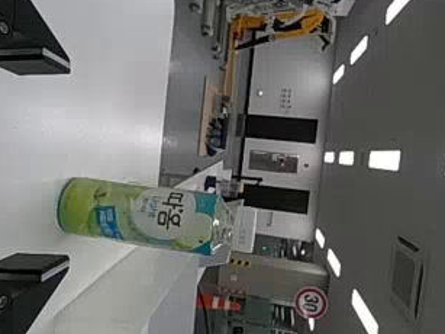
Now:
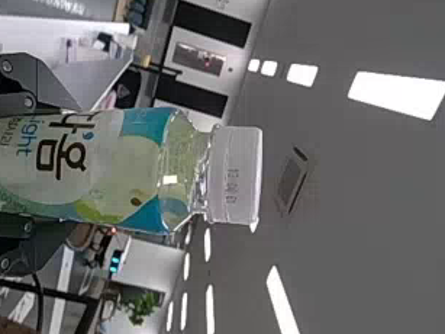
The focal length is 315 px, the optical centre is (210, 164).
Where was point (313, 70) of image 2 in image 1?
[396, 154]
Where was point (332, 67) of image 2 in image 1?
[418, 148]
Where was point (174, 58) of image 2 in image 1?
[250, 165]
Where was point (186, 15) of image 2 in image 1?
[255, 126]
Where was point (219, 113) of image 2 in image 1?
[305, 210]
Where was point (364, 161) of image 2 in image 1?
out of view
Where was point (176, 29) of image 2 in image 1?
[247, 140]
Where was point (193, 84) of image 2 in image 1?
[272, 186]
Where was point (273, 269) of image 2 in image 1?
out of view
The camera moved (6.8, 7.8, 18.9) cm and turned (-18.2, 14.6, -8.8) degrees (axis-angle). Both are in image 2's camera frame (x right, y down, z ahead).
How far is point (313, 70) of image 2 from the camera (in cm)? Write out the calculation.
Same point in image 1: (396, 154)
Lens distortion: small
Corrected for the turn = (396, 154) rotated by (18.2, -14.6, 8.8) degrees = (312, 78)
Disparity in y = 78 - 70 = 8 px, too small to triangulate
Depth by eye ≈ 455.7 cm
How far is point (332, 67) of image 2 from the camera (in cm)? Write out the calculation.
Same point in image 1: (418, 148)
Lens distortion: small
Corrected for the turn = (418, 148) rotated by (18.2, -14.6, 8.8) degrees = (332, 76)
Disparity in y = 76 - 67 = 9 px, too small to triangulate
Depth by eye ≈ 400.2 cm
